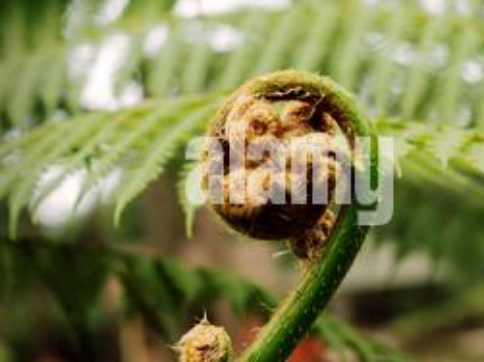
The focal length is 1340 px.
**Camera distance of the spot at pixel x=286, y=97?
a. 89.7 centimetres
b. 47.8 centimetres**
b. 47.8 centimetres

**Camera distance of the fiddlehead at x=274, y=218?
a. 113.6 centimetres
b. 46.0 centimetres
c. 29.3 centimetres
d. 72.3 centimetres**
b. 46.0 centimetres

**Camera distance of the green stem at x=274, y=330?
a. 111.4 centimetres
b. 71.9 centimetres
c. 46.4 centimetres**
c. 46.4 centimetres

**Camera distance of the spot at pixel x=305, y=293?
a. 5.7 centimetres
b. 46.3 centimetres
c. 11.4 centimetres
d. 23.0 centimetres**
b. 46.3 centimetres

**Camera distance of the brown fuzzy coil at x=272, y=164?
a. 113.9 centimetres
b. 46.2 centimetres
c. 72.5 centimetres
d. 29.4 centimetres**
b. 46.2 centimetres

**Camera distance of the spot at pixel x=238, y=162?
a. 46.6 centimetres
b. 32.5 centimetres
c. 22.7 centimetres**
a. 46.6 centimetres

